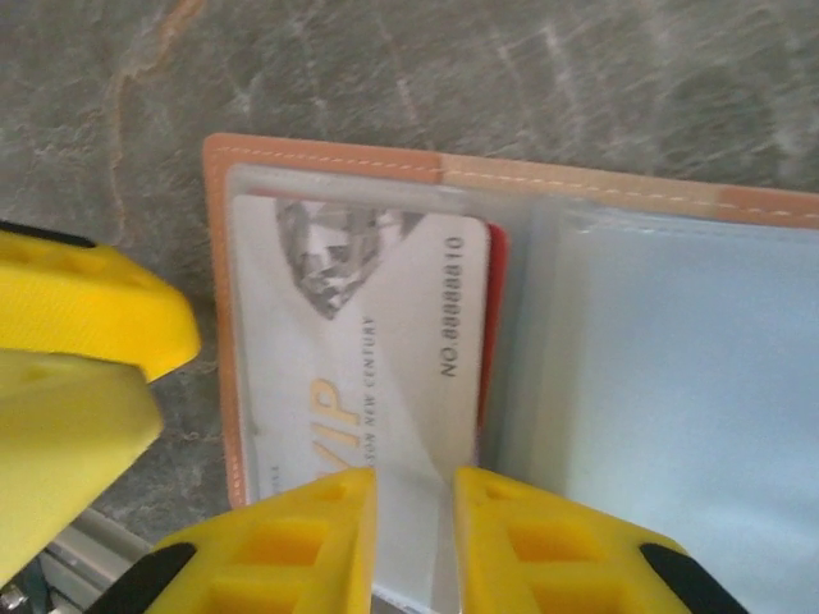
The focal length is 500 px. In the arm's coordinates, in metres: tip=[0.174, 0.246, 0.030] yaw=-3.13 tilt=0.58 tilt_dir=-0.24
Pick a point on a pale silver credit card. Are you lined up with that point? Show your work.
Pale silver credit card: at (360, 307)
Where the gripper would land: (432, 474)
Error right in the picture ~ -0.016 m
Error up in the picture ~ 0.032 m
Picture right, in the arm's axes = (cos(yaw), sin(yaw)) = (cos(-3.13), sin(-3.13)) = (-1.000, -0.012)
Picture up, in the arm's axes = (-sin(yaw), cos(yaw)) = (0.012, -1.000)
Move = error right * picture right + error up * picture up = -0.016 * (-1.000, -0.012) + 0.032 * (0.012, -1.000) = (0.016, -0.032) m
Target = tip + move = (0.174, 0.246) + (0.016, -0.032) = (0.190, 0.214) m
Distance to move = sqrt(0.016**2 + (-0.032)**2) = 0.036 m
Lined up (within 0.02 m)? 0.036 >= 0.02, so no
